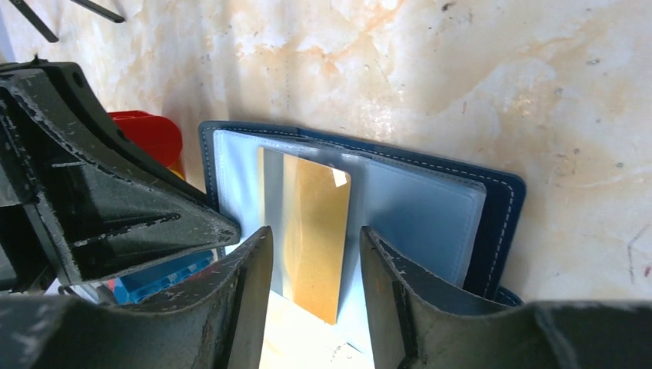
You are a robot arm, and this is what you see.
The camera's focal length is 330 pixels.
The estimated depth of the surface at (83, 132) from the camera is 14.8 cm.
The surface at (272, 185) is at a depth of 16.6 cm.
distance from the surface at (519, 224) to the surface at (574, 113) is roughly 3.9 cm
The surface at (519, 224) has a depth from the camera of 11.3 cm.
The surface at (330, 310) sits 16.8 cm from the camera.
Of the surface at (151, 87) and the surface at (214, 62), the camera is farther from the surface at (151, 87).
From where the picture was taken, the surface at (574, 113) is about 9.6 cm away.
distance from the surface at (272, 185) to the surface at (214, 62) is roughly 9.1 cm
